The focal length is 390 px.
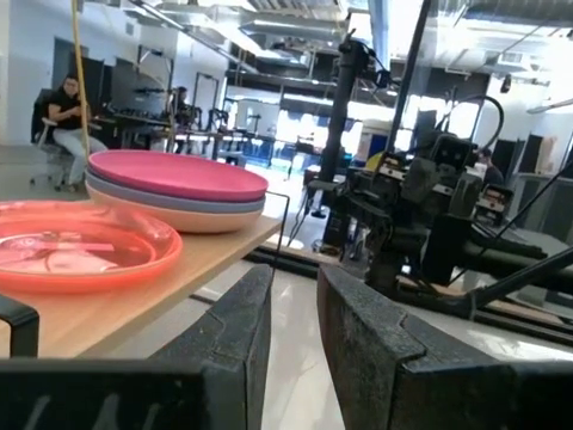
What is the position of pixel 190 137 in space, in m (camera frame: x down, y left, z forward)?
(-0.904, 1.133, 4.477)

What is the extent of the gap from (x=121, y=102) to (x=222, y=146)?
47.63 inches

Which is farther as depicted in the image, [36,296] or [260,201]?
[260,201]

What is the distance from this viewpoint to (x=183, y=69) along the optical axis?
4501 mm

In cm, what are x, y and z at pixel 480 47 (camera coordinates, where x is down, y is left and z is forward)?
(-187.6, -215.8, 446.2)

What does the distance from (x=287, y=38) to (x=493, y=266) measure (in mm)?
4060

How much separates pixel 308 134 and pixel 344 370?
4326mm

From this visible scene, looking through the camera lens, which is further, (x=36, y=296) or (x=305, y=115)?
(x=305, y=115)

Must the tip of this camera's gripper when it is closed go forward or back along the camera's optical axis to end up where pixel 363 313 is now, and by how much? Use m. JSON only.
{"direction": "back", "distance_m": 0.036}

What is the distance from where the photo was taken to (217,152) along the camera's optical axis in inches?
178.45

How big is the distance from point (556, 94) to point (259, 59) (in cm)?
328.4

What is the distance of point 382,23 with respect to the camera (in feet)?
11.630

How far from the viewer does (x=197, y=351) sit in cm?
5.9

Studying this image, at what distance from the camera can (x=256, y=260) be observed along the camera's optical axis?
768mm

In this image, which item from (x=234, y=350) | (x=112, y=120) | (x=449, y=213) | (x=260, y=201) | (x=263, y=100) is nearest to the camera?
(x=234, y=350)

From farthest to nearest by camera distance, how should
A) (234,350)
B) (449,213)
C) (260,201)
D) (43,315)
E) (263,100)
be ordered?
(263,100) > (449,213) > (260,201) > (43,315) > (234,350)

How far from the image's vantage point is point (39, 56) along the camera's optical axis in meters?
4.870

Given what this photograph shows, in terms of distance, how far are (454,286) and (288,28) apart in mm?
4119

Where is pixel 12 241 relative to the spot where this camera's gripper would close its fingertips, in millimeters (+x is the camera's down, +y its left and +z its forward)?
(-1, 199, 152)

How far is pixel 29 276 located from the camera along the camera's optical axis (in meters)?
0.200

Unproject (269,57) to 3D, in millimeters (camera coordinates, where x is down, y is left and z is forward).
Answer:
(-1826, 209, 4499)

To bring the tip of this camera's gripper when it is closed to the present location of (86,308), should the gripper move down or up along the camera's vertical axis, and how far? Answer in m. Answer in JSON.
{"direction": "down", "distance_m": 0.030}

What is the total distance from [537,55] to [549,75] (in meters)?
0.257

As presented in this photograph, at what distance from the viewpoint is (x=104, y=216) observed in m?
0.320

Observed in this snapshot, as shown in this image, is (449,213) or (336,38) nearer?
(449,213)

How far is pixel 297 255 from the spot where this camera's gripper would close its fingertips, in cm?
71.5

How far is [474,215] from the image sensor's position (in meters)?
0.581
